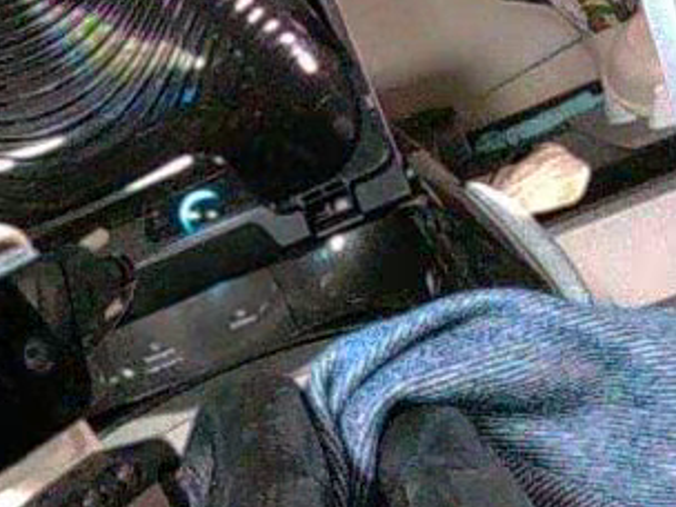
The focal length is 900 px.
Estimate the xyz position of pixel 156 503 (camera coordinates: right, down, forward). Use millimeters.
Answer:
(-37, 51, 178)

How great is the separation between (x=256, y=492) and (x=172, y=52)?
28.71 inches

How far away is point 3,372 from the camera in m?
0.176

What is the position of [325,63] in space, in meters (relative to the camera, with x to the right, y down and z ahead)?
(-0.012, -0.156, 0.764)

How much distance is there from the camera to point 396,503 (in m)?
0.078

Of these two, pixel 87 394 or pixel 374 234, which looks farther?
pixel 374 234

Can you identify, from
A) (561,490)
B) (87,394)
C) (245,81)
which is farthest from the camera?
(245,81)

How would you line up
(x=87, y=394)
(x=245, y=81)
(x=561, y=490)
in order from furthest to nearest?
(x=245, y=81)
(x=87, y=394)
(x=561, y=490)

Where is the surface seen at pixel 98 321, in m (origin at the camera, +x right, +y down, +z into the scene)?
(-0.055, 0.016, 0.203)

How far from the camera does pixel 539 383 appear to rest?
99 millimetres

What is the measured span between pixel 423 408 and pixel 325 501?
2.3 centimetres

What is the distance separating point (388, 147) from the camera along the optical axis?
0.789 metres

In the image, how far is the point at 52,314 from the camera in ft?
0.613

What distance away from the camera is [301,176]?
809 mm

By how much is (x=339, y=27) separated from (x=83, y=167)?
0.831 feet

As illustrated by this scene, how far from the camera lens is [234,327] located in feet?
2.945

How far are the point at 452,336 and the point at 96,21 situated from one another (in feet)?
2.405

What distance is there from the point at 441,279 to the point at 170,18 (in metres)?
0.317

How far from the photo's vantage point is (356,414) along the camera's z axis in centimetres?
9.1

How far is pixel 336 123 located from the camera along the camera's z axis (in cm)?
78.4

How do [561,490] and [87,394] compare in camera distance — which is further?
[87,394]

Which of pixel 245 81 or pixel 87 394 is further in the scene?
pixel 245 81

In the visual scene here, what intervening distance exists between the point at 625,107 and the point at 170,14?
590mm
